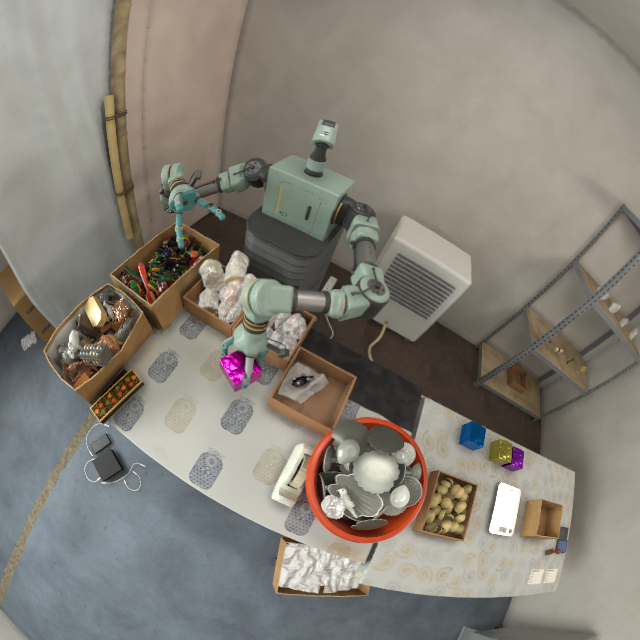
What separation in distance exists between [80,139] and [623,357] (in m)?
3.897

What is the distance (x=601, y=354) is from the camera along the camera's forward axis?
1.579 m

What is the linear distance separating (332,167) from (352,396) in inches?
61.12

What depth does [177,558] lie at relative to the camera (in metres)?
0.901

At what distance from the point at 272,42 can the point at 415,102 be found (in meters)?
1.025

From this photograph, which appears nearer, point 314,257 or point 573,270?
point 314,257

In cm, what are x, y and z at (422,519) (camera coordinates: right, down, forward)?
(32.3, 62.9, 67.4)

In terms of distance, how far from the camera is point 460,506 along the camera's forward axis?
27.70 inches

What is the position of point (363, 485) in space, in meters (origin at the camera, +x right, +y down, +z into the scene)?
(0.107, 0.408, 0.594)

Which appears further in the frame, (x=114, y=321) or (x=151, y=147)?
(x=151, y=147)

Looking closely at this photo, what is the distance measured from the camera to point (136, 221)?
4.478 feet

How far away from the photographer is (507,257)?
1611 millimetres

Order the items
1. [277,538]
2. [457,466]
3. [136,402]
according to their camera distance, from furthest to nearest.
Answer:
[277,538]
[457,466]
[136,402]

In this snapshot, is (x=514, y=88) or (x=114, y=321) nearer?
(x=114, y=321)

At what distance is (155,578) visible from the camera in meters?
0.786

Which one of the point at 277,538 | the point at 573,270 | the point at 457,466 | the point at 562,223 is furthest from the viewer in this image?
the point at 573,270

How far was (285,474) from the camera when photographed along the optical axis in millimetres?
670

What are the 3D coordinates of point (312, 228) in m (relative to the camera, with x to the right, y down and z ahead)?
(-0.027, -0.332, 0.969)

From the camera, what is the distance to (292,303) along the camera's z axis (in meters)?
0.596

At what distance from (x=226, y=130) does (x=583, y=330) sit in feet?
11.147

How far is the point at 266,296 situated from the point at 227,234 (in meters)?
1.909

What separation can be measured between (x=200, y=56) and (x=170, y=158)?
738 mm

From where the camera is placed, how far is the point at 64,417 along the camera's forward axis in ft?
3.513
